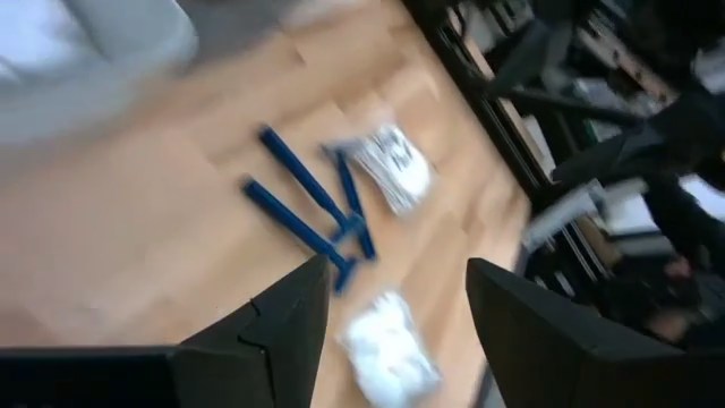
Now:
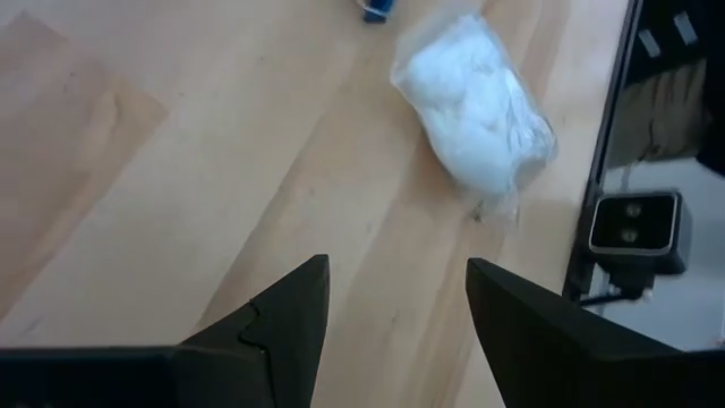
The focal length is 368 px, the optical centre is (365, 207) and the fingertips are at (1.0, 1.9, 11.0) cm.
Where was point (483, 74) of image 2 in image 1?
[391, 334]
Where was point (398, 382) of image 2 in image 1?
out of view
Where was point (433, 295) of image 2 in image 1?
out of view
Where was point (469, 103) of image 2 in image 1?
[380, 354]
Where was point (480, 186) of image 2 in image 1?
[383, 406]
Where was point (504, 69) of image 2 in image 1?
[406, 331]
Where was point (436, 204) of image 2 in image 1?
out of view
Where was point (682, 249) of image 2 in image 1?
out of view
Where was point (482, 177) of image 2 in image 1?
[384, 402]
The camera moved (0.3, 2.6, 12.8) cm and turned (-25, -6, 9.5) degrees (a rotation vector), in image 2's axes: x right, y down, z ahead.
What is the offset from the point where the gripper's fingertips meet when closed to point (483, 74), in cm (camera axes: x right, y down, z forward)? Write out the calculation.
Match in image 1: (391, 334)
Lens distortion: small
Without the rotation = (391, 334) rotated by (25, 6, -9.5) degrees = (435, 161)
Parallax in y = 161 - 74 = 87 px
Pixels from centre = 161 - 207 = -46 px
Depth = (focal length * move down - pixels from centre * move ahead) / parallax = (368 * 2.6 - (-46) * 12.8) / 87 = (956.8 - (-588.8)) / 87 = 1545.6 / 87 = 17.8 cm
Right of the camera = (x - centre x) * depth / focal length = (483 - 365) * 17.8 / 368 = 5.7 cm
Down from the camera = (y - centre y) * depth / focal length = (74 - 207) * 17.8 / 368 = -6.4 cm
From the fingertips = (right, down, depth) - fingertips = (5.7, -6.4, 17.8) - (1.0, 1.9, 11.0) = (4.7, -8.3, 6.8) cm
Is that point where the fingertips would close? no
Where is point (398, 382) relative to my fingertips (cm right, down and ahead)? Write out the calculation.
Match in image 1: out of view, so can't triangulate
Depth ≈ 15.7 cm
Right of the camera = (x - centre x) * depth / focal length = (398 - 365) * 15.7 / 368 = 1.4 cm
Down from the camera = (y - centre y) * depth / focal length = (382 - 207) * 15.7 / 368 = 7.5 cm
From the fingertips = (right, down, depth) - fingertips = (1.4, 7.5, 15.7) - (1.0, 1.9, 11.0) = (0.4, 5.6, 4.7) cm
Is that point where the fingertips would close? no
